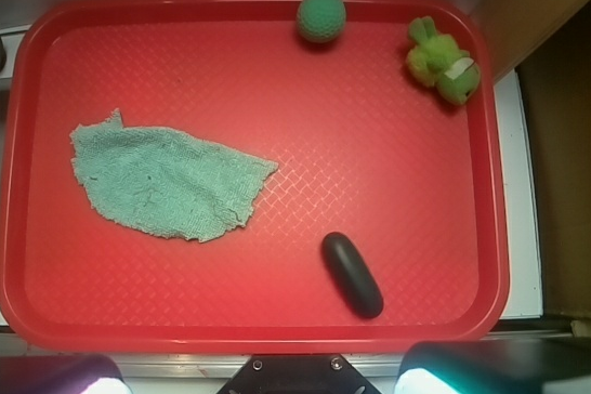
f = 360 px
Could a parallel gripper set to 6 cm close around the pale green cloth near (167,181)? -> nope
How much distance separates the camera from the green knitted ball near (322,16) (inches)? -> The depth is 11.2 in.
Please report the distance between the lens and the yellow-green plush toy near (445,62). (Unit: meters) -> Roughly 0.275 m.
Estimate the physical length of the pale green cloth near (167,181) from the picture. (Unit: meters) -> Somewhere around 0.163 m.
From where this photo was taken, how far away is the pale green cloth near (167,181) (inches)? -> I'd estimate 11.7 in.
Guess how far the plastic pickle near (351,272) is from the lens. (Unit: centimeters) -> Roughly 27.1 cm.
